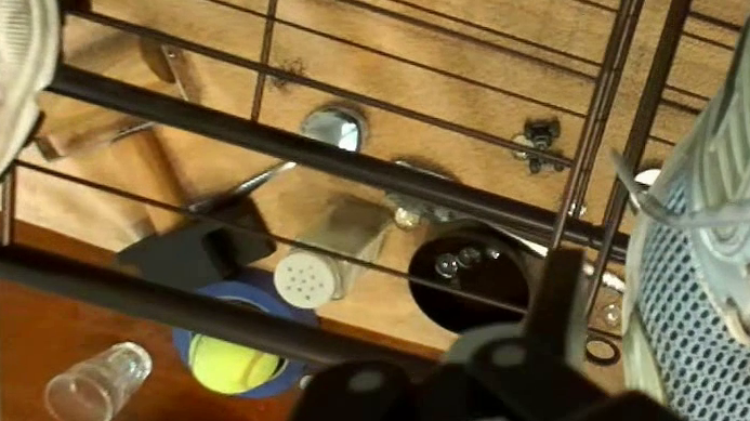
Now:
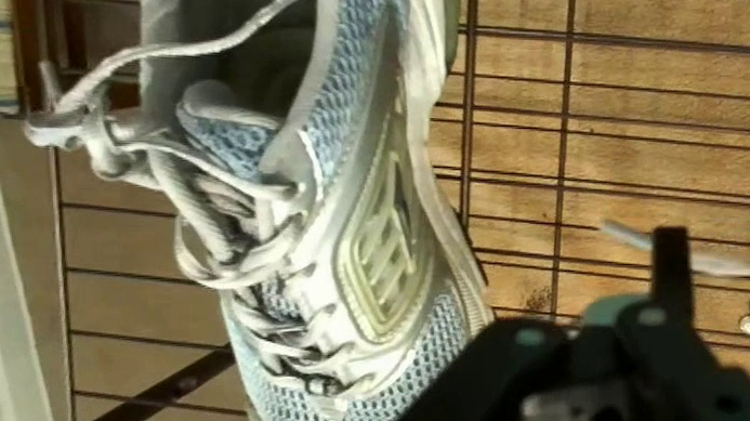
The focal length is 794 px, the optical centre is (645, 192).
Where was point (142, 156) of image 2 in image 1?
out of view
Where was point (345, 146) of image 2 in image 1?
out of view
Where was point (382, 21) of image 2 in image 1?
out of view
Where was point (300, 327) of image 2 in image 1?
out of view
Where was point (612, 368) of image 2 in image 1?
on the gripper
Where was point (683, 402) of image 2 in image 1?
on the gripper
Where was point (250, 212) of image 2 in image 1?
out of view
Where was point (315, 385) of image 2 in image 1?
out of view
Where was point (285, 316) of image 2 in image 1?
out of view
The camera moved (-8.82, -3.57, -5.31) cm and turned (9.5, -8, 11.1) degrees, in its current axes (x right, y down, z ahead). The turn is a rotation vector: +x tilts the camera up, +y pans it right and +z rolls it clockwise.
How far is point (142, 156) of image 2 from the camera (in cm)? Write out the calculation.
Match in image 1: out of view, so can't triangulate
Estimated depth ≈ 22.5 cm
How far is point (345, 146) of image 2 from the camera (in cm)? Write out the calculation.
Match in image 1: out of view, so can't triangulate
Estimated depth ≈ 23.9 cm
